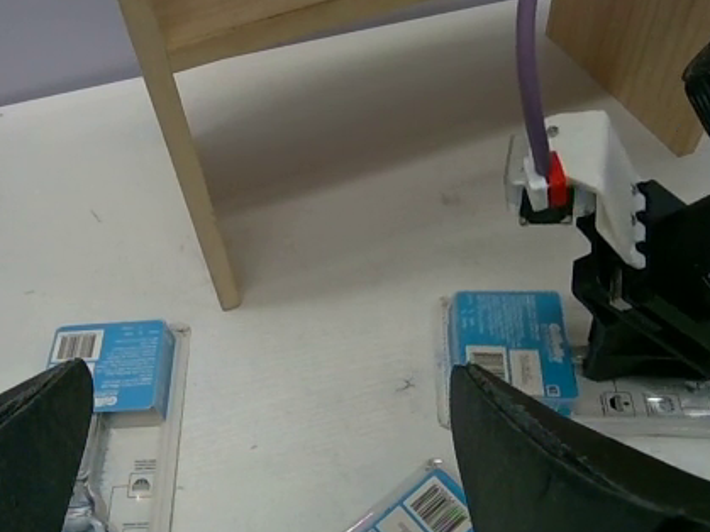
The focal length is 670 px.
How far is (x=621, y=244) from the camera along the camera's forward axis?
0.320 m

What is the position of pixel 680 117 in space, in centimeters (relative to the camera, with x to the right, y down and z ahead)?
(25.4, -11.6, 55.0)

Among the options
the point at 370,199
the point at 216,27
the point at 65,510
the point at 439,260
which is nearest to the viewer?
the point at 65,510

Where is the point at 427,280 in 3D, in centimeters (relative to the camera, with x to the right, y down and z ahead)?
(5.2, 1.1, 49.5)

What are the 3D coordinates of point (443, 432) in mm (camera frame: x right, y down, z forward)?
(55, 105, 420)

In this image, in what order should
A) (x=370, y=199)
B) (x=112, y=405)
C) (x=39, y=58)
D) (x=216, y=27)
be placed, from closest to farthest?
(x=216, y=27), (x=112, y=405), (x=370, y=199), (x=39, y=58)

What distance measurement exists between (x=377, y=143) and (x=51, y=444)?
50.0cm

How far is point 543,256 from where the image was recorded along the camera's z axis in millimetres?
504

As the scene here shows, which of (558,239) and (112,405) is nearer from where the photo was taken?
(112,405)

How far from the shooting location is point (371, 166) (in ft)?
1.885

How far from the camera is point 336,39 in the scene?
27.41 inches

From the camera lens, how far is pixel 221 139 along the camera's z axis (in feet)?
1.990

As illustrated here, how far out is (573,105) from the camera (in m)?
0.611

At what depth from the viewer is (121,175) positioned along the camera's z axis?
585 millimetres

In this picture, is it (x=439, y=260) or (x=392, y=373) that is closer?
(x=392, y=373)

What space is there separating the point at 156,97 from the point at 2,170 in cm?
34.7

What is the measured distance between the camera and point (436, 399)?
435 mm

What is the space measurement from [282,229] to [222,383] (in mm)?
143

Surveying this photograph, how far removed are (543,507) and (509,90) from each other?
0.576 m

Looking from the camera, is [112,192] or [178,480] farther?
[112,192]

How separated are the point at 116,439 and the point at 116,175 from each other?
26.2 centimetres

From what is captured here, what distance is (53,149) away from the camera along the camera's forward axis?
0.613 m

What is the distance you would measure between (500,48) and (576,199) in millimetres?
400
